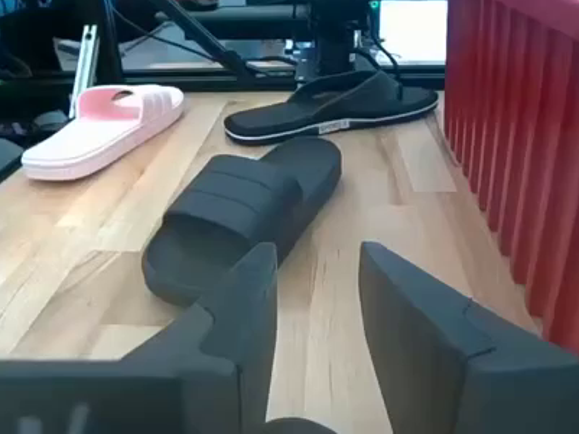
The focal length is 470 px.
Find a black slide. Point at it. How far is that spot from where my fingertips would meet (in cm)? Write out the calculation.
Where the fingertips would meet: pixel (323, 256), depth ≈ 10.9 cm
Black slide: pixel (249, 204), depth ≈ 34.2 cm
Forward = object depth − fingertip depth = 34.2 − 10.9 = 23.3 cm
Right of the fingertips ≈ -3.2 cm
Down from the fingertips ≈ 0.1 cm
Straight-line distance = √(forward² + right² + down²) = √(23.3² + (-3.2)² + 0.1²) = 23.5 cm
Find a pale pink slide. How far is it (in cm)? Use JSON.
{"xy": [127, 114], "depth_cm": 57.0}
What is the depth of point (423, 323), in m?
0.07
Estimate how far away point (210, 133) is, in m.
0.60
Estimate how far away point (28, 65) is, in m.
0.81
